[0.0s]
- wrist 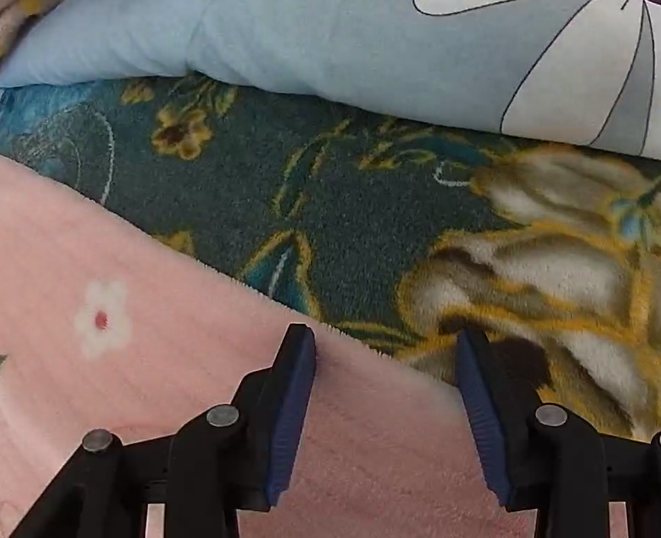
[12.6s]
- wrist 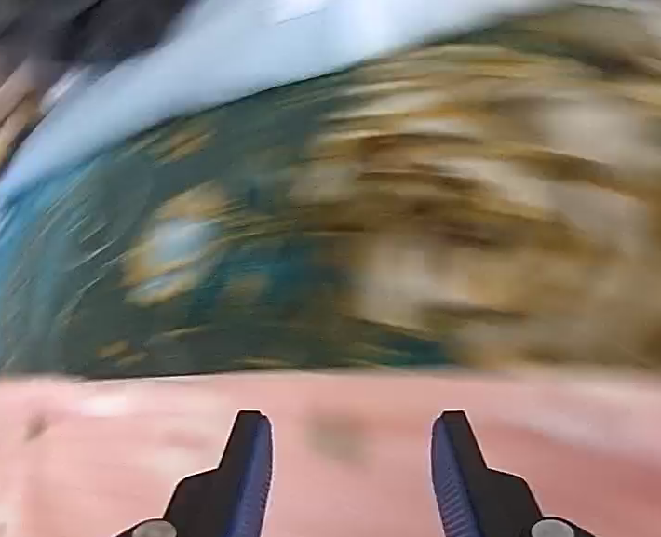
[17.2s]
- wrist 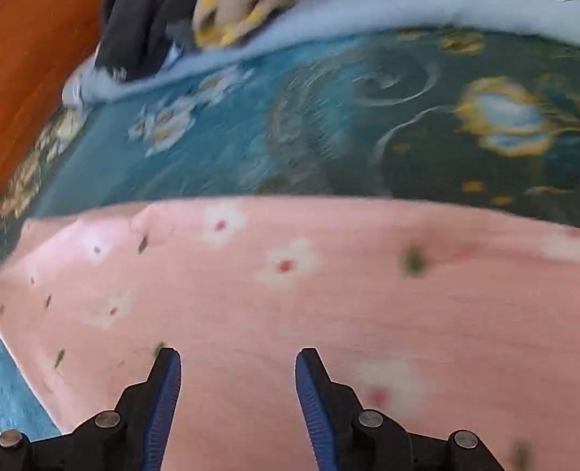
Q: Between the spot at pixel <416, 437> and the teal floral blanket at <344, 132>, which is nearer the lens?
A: the spot at pixel <416, 437>
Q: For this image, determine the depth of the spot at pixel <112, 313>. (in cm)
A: 22.0 cm
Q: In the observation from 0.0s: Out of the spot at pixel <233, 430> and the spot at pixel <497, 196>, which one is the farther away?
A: the spot at pixel <497, 196>
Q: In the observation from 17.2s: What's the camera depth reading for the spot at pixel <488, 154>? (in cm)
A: 17.9 cm
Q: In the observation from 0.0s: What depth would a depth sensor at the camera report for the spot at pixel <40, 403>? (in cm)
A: 14.3 cm
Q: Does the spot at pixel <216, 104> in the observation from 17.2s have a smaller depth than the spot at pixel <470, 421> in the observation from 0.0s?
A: no
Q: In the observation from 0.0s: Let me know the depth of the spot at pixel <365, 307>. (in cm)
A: 13.7 cm
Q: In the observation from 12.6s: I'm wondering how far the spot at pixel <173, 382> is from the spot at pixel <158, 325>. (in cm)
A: 7.1 cm
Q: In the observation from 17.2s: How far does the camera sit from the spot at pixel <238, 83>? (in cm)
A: 35.3 cm
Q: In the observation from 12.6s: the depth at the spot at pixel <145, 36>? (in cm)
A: 40.1 cm
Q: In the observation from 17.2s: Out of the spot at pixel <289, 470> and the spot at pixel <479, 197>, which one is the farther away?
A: the spot at pixel <479, 197>
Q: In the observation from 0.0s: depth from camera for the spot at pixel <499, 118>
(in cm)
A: 13.1 cm
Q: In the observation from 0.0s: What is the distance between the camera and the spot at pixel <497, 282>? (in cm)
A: 12.7 cm
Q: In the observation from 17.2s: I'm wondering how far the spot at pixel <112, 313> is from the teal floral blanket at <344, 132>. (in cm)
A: 22.3 cm
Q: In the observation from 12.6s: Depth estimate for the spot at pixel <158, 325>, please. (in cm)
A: 30.4 cm
